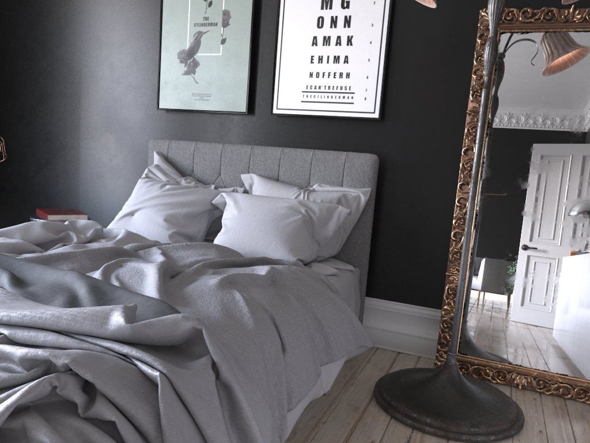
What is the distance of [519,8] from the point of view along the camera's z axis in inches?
118

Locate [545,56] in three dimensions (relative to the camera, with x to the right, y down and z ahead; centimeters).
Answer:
(144, -100, 292)

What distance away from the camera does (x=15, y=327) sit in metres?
1.44

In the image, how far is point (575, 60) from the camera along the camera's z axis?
2870 mm

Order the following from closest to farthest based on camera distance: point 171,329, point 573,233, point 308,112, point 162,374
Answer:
1. point 162,374
2. point 171,329
3. point 573,233
4. point 308,112

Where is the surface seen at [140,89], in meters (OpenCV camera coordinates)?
(-1.22, -1.13, 4.06)

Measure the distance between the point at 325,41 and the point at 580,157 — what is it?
67.7 inches

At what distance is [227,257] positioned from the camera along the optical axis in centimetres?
267

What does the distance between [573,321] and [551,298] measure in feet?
0.54

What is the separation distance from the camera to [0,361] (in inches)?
49.8

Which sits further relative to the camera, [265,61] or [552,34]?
[265,61]

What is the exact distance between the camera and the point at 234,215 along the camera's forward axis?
119 inches

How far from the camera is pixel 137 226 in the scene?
321 cm

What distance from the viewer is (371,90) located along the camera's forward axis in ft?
10.9

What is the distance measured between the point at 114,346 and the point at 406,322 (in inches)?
94.9

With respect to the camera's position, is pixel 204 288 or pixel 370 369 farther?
pixel 370 369

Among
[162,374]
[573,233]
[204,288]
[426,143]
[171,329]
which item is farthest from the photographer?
[426,143]

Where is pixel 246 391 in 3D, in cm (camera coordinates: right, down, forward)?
(-15, 49, 158)

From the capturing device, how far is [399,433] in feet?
7.84

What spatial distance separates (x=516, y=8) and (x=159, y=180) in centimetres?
251

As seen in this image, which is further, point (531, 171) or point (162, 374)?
point (531, 171)

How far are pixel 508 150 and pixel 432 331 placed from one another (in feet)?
4.05

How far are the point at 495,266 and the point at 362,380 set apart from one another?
1.04m
